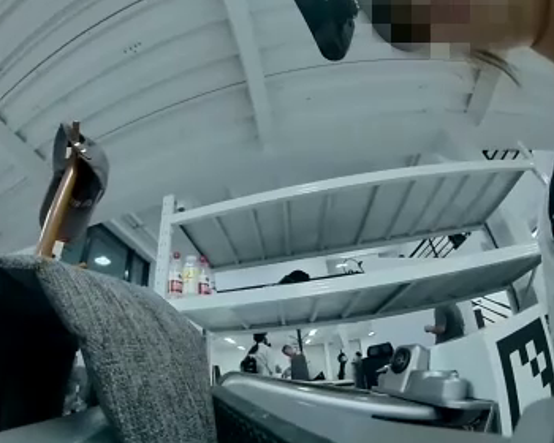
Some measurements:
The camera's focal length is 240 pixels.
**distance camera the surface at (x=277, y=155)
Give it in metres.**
Estimated at 2.2 meters.

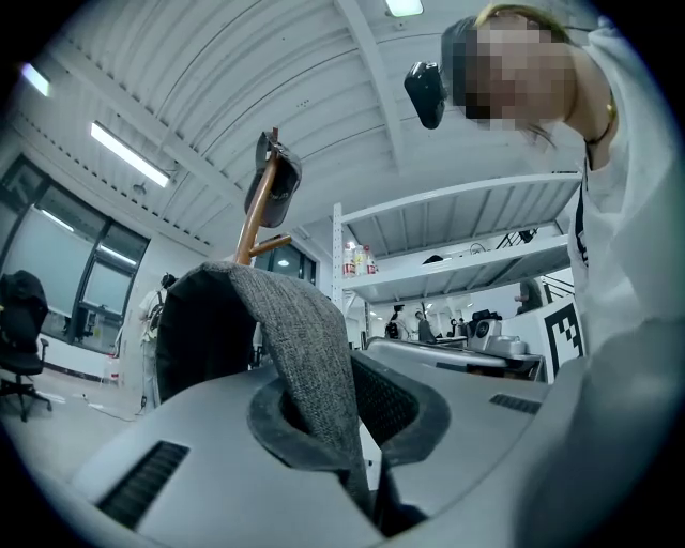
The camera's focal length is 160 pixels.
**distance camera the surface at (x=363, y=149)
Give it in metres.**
Estimated at 1.4 meters.

